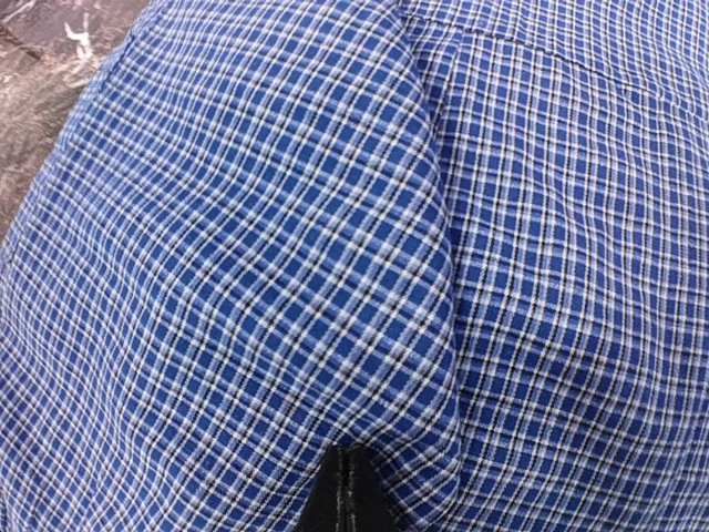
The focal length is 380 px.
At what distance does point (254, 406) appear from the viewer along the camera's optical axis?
0.315 ft

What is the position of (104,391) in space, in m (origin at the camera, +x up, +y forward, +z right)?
(-0.043, 0.109, -0.083)

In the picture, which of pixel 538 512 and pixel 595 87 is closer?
pixel 538 512

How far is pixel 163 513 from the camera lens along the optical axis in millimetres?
92

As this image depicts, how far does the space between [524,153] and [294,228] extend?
0.074 metres

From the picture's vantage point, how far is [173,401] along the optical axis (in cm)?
9.8

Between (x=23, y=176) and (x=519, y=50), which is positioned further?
(x=23, y=176)

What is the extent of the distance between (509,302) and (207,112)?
11.5 cm

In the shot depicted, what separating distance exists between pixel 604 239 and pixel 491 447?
69 mm

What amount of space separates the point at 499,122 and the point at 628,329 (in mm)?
75

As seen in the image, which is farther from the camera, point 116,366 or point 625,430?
point 116,366

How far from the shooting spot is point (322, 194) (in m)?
0.107

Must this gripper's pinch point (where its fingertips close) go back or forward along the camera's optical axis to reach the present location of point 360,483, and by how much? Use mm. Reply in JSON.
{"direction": "back", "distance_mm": 22}

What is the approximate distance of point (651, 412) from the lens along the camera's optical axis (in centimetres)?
7.8

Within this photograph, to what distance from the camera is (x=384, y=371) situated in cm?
9.1

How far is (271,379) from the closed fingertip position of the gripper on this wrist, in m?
0.030

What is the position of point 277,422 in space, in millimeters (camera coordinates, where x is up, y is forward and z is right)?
(-42, 95, -18)

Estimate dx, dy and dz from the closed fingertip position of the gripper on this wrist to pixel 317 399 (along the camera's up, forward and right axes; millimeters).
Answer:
(18, 0, -7)

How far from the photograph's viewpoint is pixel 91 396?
112 millimetres

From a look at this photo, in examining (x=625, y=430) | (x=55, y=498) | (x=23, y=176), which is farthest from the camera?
(x=23, y=176)

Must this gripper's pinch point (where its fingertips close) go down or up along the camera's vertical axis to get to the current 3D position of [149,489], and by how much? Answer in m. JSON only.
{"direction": "down", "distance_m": 0.019}

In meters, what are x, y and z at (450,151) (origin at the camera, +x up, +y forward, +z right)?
(0.035, 0.108, 0.032)

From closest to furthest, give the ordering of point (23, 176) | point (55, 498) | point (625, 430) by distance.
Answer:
1. point (625, 430)
2. point (55, 498)
3. point (23, 176)

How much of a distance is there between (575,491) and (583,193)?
8.9 cm

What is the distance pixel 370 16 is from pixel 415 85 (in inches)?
1.25

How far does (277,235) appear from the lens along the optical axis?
0.107 m

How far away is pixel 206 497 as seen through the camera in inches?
3.56
